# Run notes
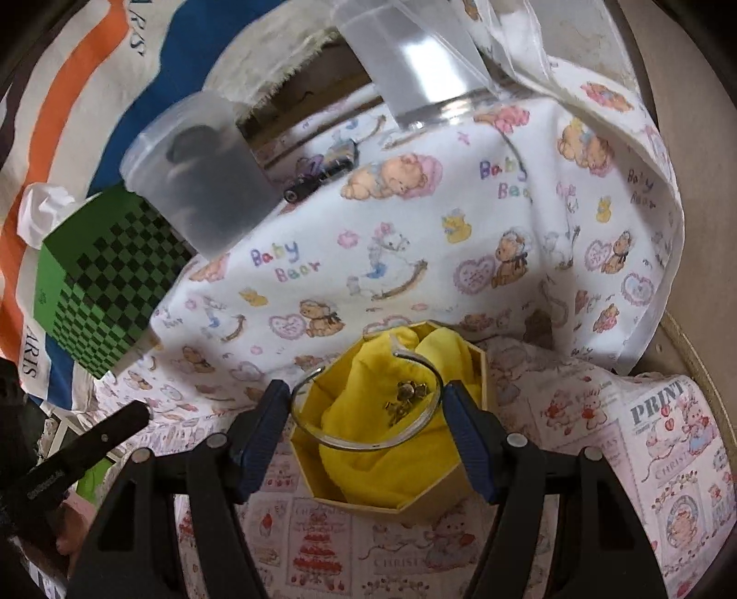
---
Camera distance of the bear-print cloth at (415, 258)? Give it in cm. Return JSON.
{"result_cm": 14.6}
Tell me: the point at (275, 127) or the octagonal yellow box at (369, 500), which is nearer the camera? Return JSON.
{"result": "octagonal yellow box at (369, 500)"}
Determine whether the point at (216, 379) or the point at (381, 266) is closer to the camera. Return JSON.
{"result": "point at (381, 266)"}
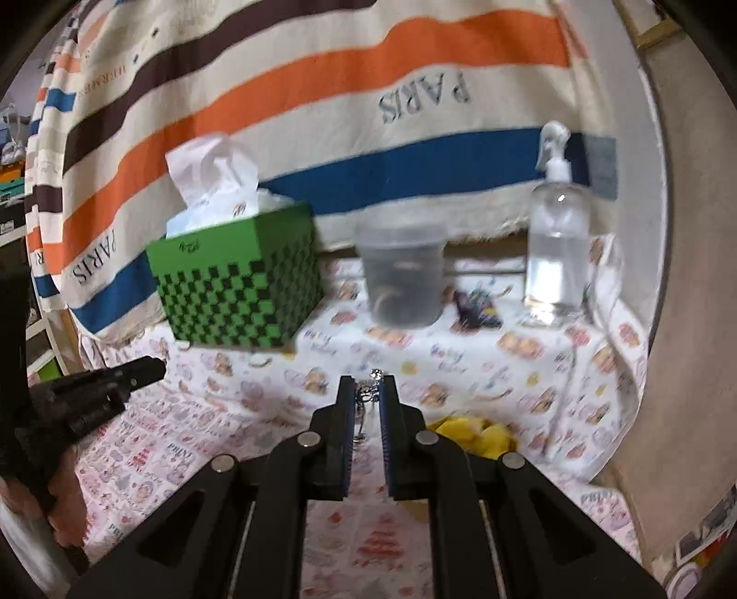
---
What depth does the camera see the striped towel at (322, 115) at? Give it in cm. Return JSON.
{"result_cm": 26.2}
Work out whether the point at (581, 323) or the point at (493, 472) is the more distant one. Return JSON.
{"result": "point at (581, 323)"}
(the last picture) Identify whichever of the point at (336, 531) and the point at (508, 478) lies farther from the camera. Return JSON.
{"result": "point at (336, 531)"}
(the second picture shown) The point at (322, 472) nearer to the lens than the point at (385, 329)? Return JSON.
{"result": true}
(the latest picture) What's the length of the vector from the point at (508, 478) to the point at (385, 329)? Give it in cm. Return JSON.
{"result_cm": 23.1}
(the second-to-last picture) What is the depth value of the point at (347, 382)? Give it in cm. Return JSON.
{"result_cm": 20.4}
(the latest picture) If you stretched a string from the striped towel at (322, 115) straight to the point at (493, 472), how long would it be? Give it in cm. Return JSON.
{"result_cm": 34.2}
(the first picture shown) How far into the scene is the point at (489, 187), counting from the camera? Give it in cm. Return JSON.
{"result_cm": 12.3}
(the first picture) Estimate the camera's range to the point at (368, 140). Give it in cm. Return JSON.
{"result_cm": 17.4}
